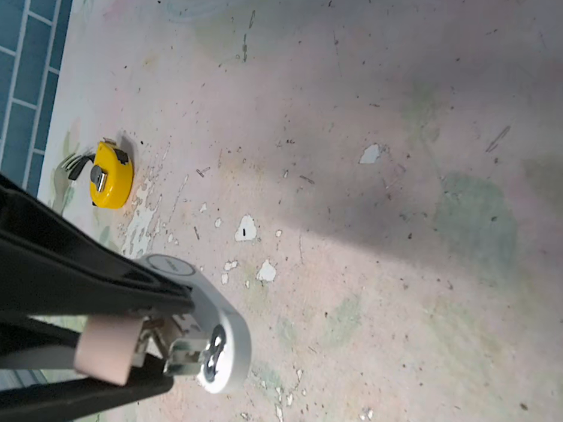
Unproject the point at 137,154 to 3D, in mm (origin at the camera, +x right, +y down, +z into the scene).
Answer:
(-145, -51, 405)

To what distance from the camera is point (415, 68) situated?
0.22 metres

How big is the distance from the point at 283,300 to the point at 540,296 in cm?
13.3

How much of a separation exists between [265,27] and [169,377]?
0.25 meters

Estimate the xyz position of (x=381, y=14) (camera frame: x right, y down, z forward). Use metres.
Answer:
(0.054, -0.100, 0.238)

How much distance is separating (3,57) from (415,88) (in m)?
0.64

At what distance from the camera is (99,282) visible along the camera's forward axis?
10.0 centimetres

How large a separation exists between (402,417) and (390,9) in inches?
7.81

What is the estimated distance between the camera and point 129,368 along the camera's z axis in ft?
0.35

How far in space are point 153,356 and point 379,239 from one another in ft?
0.43

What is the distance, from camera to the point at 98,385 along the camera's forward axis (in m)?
0.10

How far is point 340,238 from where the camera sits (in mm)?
230

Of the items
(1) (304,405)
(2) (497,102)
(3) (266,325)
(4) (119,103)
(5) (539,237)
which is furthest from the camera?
(4) (119,103)

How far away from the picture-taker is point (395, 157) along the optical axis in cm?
21.6

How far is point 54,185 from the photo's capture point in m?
0.51

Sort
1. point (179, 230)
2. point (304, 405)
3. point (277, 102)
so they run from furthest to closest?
point (179, 230), point (277, 102), point (304, 405)

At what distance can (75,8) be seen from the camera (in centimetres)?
60.2

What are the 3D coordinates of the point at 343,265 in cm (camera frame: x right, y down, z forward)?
(3.4, 2.9, 22.5)

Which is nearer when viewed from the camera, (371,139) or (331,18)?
(371,139)

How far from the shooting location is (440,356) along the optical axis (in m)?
0.18

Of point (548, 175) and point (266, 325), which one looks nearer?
point (548, 175)

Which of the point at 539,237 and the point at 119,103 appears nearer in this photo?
the point at 539,237

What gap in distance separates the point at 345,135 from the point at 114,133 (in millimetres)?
310
